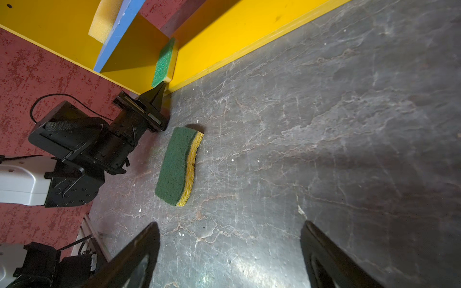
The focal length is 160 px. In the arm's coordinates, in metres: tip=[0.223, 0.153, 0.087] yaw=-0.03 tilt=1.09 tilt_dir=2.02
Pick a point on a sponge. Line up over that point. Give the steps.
Sponge: at (173, 188)
Spot straight below the gripper: (284, 230)
Error right in the picture ≈ -0.150 m
Error up in the picture ≈ 0.048 m
Picture right, in the arm's axes = (cos(yaw), sin(yaw)) = (cos(-0.03), sin(-0.03)) = (1.000, -0.030)
Picture up, in the arm's axes = (-sin(yaw), cos(yaw)) = (0.030, 1.000)
Move = error right * picture right + error up * picture up = -0.150 * (1.000, -0.030) + 0.048 * (0.030, 1.000) = (-0.149, 0.052) m
New position = tip + move = (0.223, 0.153) + (-0.149, 0.052) = (0.074, 0.205) m
Length of the move = sqrt((-0.149)^2 + 0.052^2) = 0.158 m
Lined up before moving (within 0.02 m)? 0.158 >= 0.02, so no
